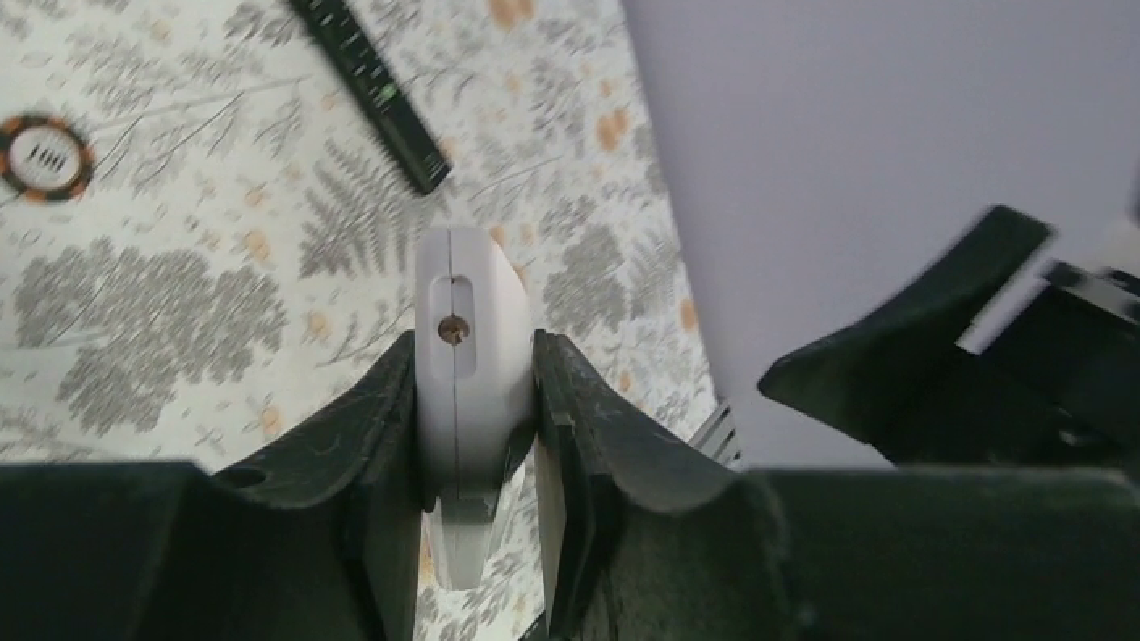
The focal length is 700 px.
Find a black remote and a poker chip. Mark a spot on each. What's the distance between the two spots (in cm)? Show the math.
Black remote: at (318, 4), depth: about 42.6 cm
Poker chip: at (37, 152), depth: about 30.0 cm
Difference in the image plane: about 14.3 cm
Depth difference = 42.6 - 30.0 = 12.6 cm
Total distance = sqrt(difference in the image plane^2 + depth difference^2) = sqrt(14.3^2 + 12.6^2) = 19.1 cm
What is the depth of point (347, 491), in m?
0.068
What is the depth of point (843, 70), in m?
0.704
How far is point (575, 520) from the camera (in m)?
0.084
